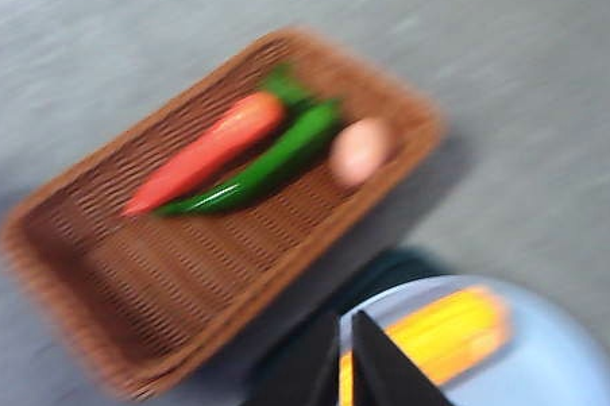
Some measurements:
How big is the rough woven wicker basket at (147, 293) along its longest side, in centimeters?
close to 29.4 cm
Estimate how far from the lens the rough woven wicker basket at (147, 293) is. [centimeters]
Its depth is about 44.5 cm.
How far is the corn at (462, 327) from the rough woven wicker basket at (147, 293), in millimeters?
228 mm or so.
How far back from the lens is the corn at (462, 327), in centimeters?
It's roughly 36.7 cm from the lens.
